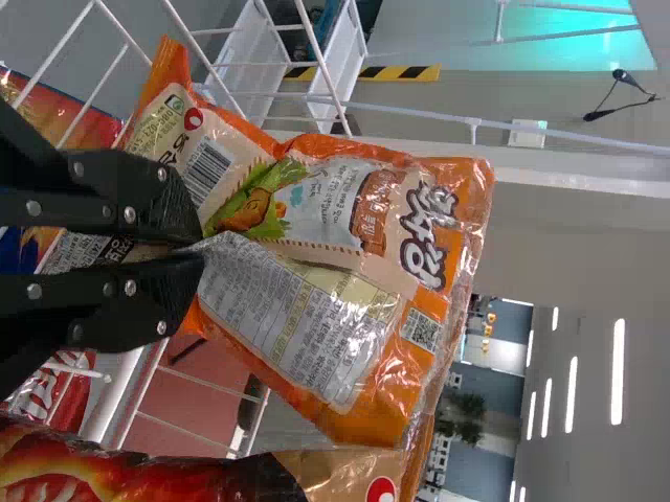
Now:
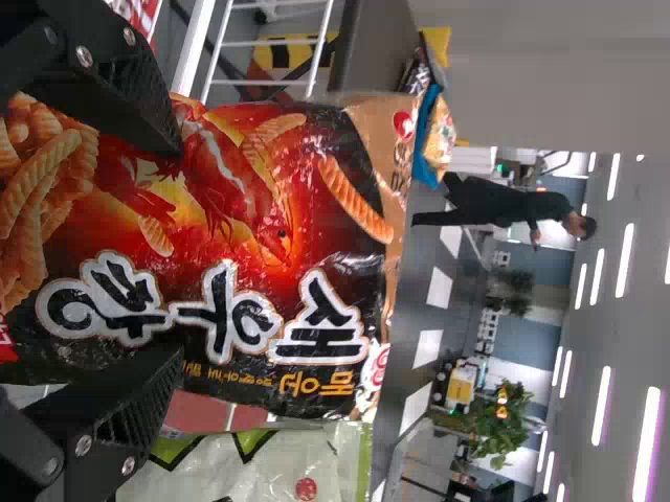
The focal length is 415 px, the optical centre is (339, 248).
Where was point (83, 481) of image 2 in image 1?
on the gripper
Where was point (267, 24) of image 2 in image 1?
hidden
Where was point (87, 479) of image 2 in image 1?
on the gripper
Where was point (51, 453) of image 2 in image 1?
on the gripper
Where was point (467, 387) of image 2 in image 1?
out of view
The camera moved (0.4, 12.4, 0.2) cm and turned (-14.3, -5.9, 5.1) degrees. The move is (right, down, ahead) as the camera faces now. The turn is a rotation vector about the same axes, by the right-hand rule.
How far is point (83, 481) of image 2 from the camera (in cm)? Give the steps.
Match in image 1: it moves with the camera, so can't triangulate
Estimated depth: about 9.9 cm
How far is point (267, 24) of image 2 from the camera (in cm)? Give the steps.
Match in image 1: hidden, so can't triangulate
Estimated depth: about 171.8 cm
